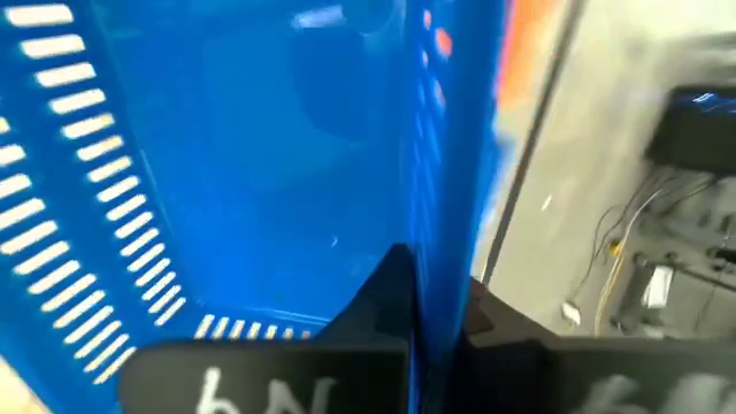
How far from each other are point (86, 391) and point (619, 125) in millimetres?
2164

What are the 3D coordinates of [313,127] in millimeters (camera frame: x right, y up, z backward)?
(-26, 38, -177)

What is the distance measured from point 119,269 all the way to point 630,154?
89.35 inches

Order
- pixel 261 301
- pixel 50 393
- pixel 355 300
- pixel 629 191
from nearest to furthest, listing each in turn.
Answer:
pixel 355 300, pixel 50 393, pixel 261 301, pixel 629 191

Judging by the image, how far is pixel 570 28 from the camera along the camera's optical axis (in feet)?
5.00

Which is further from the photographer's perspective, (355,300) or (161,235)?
(161,235)

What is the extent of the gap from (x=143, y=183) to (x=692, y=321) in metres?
3.31

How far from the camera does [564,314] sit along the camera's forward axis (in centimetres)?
214.1

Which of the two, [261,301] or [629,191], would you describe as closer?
[261,301]

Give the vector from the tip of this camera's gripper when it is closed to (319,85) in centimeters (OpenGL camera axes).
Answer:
(-3.2, 7.3, -5.7)

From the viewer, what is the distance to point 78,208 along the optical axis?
168 millimetres

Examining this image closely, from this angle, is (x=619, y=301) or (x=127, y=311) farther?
(x=619, y=301)

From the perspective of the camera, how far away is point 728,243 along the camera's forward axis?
6.938 feet

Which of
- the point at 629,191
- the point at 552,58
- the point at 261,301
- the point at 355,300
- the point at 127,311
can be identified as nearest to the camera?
the point at 355,300

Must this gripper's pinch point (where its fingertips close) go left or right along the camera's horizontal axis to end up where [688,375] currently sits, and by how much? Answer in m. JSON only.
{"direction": "right", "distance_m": 0.019}

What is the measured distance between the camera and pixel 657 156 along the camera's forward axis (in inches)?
73.39

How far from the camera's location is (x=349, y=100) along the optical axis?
16.6 centimetres

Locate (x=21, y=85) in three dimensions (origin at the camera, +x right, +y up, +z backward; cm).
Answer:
(-13.5, 4.8, -14.4)

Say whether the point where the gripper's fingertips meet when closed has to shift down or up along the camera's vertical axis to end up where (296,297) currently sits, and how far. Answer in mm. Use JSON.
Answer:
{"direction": "down", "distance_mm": 36}

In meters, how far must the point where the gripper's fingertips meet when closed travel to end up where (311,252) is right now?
0.11

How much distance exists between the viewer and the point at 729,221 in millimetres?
2082

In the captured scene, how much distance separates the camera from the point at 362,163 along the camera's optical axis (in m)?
0.18

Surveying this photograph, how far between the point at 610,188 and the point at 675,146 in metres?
0.33

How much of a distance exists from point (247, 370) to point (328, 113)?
150 mm

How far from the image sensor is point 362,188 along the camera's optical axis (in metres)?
0.19

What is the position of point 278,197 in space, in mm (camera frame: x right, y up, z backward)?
(-47, 6, -200)

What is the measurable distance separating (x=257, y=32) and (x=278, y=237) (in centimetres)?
10.6
